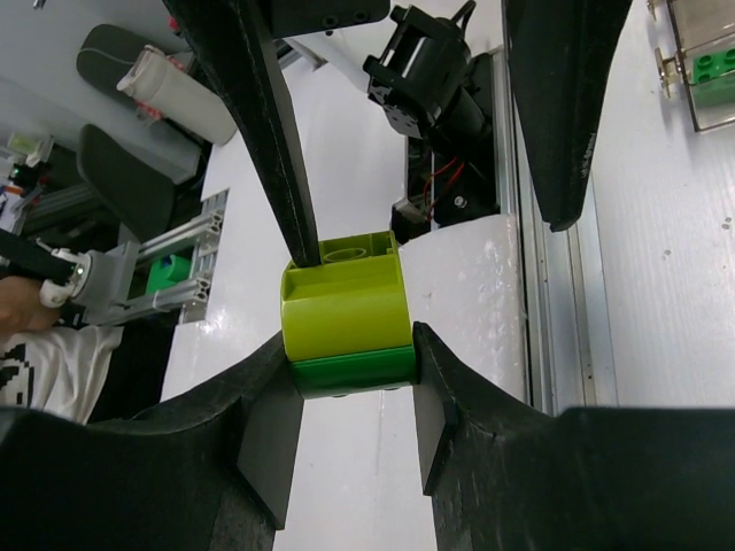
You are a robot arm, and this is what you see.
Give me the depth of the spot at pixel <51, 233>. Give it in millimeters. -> Estimated at 3141 mm.
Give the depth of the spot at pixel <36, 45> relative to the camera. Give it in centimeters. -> Somewhere near 222.6 cm.
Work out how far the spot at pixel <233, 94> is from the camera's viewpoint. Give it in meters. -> It's 0.097 m away.
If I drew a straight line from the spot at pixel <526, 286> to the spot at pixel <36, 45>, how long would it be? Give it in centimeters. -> That's roughly 283.1 cm.
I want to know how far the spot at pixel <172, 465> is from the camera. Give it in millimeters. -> Close to 50 mm.
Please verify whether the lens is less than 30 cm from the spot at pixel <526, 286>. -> no
